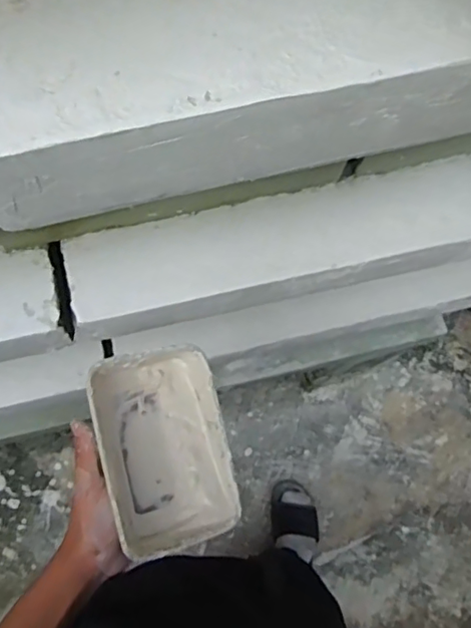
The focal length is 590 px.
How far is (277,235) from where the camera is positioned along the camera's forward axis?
572 mm

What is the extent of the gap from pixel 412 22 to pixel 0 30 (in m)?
0.207

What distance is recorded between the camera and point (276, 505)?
150.5cm

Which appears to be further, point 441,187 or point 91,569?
point 441,187

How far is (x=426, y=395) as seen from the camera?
161.4 cm

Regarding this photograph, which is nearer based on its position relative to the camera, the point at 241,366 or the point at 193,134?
the point at 193,134

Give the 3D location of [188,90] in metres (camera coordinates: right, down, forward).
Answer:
(-0.023, -0.108, 0.285)

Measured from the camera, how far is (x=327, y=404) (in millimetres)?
1616

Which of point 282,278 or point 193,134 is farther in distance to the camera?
point 282,278

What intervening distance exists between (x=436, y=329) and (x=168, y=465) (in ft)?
2.541

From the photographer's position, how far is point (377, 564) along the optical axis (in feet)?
4.968

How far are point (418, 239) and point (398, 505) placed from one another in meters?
1.150

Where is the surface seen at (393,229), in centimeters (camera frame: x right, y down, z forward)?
(15.6, -8.4, 58.7)

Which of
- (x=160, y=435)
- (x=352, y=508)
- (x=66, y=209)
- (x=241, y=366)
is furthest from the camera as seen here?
(x=352, y=508)

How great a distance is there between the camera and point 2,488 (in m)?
1.482

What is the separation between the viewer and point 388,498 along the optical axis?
155.7cm

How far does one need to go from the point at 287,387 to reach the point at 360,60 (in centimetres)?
135.7

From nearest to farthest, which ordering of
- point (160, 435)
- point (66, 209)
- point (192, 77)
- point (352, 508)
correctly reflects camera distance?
point (192, 77) → point (66, 209) → point (160, 435) → point (352, 508)

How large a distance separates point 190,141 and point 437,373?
4.835 ft

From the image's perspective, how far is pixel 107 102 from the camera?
282 millimetres

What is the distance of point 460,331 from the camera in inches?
65.81

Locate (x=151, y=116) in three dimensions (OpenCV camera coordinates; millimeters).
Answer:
(-40, -94, 281)

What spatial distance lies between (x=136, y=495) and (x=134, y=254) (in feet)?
0.729
